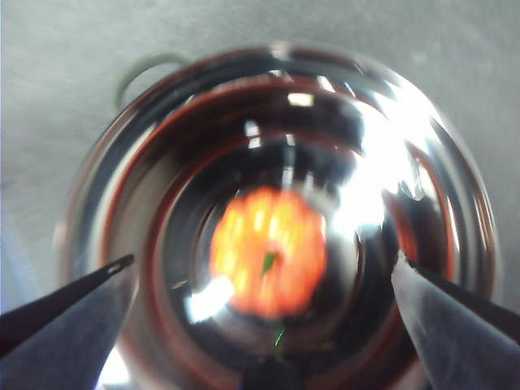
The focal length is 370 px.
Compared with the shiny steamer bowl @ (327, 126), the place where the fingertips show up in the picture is lower.
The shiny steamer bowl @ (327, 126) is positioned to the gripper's right.
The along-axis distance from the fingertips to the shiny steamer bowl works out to 14.4 cm.
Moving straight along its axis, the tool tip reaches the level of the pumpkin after 8.4 cm.
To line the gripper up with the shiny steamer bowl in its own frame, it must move 2.3 cm up.
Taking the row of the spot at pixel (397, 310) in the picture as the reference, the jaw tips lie above it.
